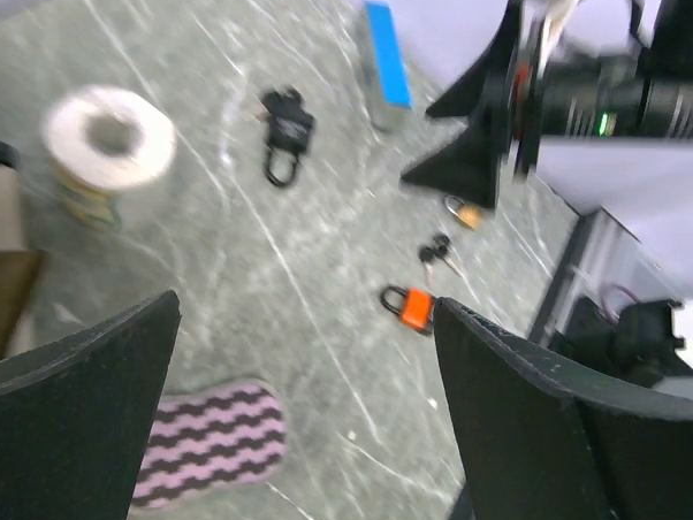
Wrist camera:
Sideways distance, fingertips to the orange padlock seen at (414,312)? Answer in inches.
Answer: 4.3 inches to the right.
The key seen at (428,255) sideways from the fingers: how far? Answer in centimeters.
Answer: 13.7 centimeters to the right.
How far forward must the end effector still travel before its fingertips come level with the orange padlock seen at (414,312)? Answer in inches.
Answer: 7.7 inches.
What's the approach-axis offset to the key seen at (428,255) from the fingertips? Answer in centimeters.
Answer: 28.3 centimeters.
